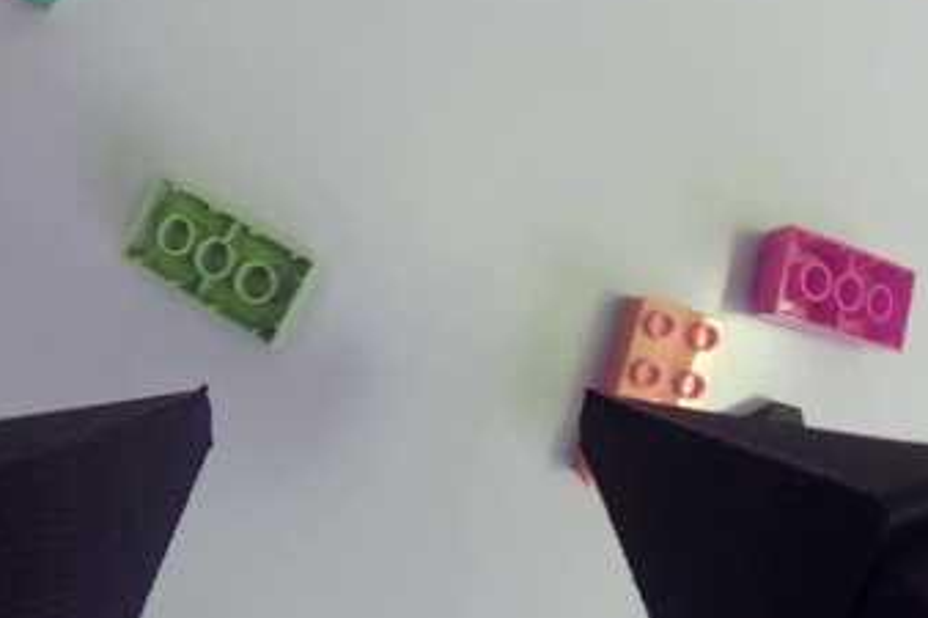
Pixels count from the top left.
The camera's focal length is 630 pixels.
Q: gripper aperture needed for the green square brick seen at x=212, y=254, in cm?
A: 2.9 cm
